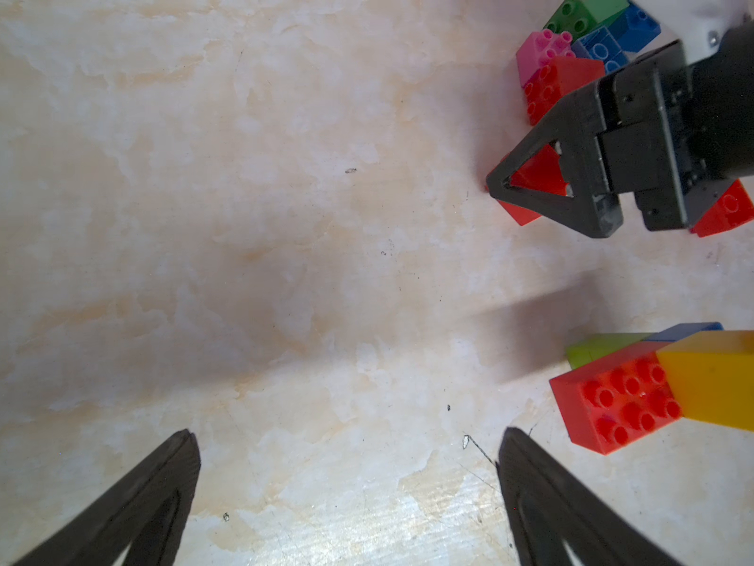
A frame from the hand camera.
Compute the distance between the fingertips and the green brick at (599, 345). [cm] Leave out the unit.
19.6

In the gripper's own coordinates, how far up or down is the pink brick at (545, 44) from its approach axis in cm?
12.3 up

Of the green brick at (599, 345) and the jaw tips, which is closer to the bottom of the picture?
the jaw tips

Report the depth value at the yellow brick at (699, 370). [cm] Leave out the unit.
14.4

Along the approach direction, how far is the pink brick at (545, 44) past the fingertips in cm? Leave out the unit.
22.4

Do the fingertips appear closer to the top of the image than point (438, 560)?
yes

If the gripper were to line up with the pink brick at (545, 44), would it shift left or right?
right

